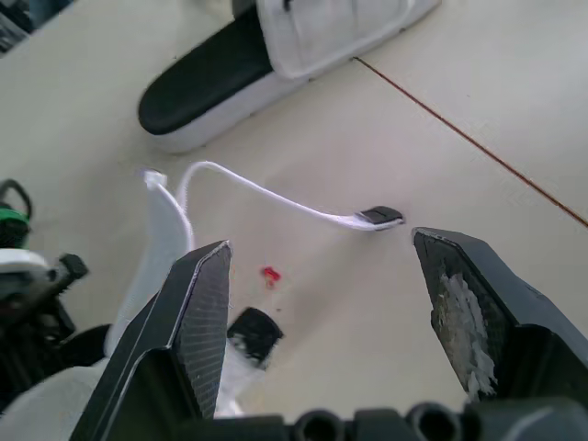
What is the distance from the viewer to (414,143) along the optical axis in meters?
0.205

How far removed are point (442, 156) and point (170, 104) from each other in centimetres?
19.1

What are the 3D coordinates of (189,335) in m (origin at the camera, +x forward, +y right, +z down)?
(0.067, -0.020, 0.021)

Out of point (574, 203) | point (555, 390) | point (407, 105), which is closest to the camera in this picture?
point (555, 390)

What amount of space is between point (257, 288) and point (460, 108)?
0.155m

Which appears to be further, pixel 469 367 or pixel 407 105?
pixel 407 105

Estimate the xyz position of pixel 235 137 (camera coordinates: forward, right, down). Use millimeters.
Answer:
(264, -44, -63)

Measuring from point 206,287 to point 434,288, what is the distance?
0.182 ft

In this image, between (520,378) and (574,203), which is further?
(574,203)

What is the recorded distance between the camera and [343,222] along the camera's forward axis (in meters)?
0.189

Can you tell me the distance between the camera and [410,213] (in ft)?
0.610

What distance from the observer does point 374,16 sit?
24.5cm

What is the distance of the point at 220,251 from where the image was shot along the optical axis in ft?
0.301

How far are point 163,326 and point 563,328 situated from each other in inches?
2.71

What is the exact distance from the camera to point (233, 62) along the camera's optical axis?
10.09 inches

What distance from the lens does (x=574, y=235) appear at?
0.158 metres

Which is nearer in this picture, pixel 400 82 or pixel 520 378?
pixel 520 378

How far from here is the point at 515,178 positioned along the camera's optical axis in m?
0.176

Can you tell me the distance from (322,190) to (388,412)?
16.0 centimetres

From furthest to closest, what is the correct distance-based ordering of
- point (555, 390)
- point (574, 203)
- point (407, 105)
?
point (407, 105), point (574, 203), point (555, 390)

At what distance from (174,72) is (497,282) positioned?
0.909ft

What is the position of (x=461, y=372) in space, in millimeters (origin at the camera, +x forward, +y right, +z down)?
(76, 35, 32)

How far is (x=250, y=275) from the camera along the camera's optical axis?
0.678 feet
